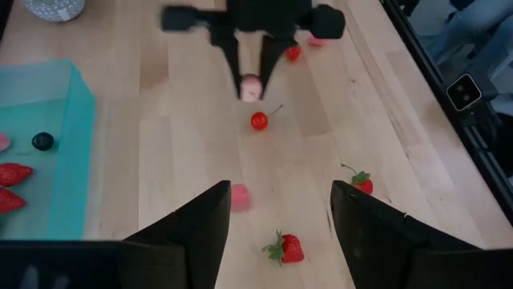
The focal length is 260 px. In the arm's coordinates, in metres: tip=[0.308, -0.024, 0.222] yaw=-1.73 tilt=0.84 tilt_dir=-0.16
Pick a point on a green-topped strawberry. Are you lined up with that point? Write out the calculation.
Green-topped strawberry: at (361, 180)
Where the gripper would land if lowered vertically: (268, 253)
Gap right in the picture: about 0.123 m
Gap up in the picture: about 0.088 m
Picture right, in the arm's axes = (cos(yaw), sin(yaw)) = (cos(-1.73), sin(-1.73)) = (-0.159, -0.987)
Picture up, in the arm's axes = (-sin(yaw), cos(yaw)) = (0.987, -0.159)
Move = gap right * picture right + gap up * picture up = 0.123 * (-0.159, -0.987) + 0.088 * (0.987, -0.159) = (0.067, -0.135) m
New position = tip + move = (0.308, -0.024) + (0.067, -0.135) = (0.375, -0.159) m
Length of the move = sqrt(0.067^2 + (-0.135)^2) = 0.151 m
Lined up (within 0.02 m)? 0.151 >= 0.02, so no
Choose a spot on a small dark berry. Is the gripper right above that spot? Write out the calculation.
Small dark berry: at (43, 139)
Where the gripper would land if lowered vertically: (268, 253)
Gap right in the picture: about -0.308 m
Gap up in the picture: about 0.141 m
Picture right, in the arm's axes = (cos(yaw), sin(yaw)) = (cos(-1.73), sin(-1.73)) = (-0.159, -0.987)
Picture up, in the arm's axes = (-sin(yaw), cos(yaw)) = (0.987, -0.159)
Move = gap right * picture right + gap up * picture up = -0.308 * (-0.159, -0.987) + 0.141 * (0.987, -0.159) = (0.188, 0.282) m
New position = tip + move = (0.308, -0.024) + (0.188, 0.282) = (0.496, 0.258) m
Length of the move = sqrt(0.188^2 + 0.282^2) = 0.339 m
Lined up (within 0.02 m)? 0.339 >= 0.02, so no
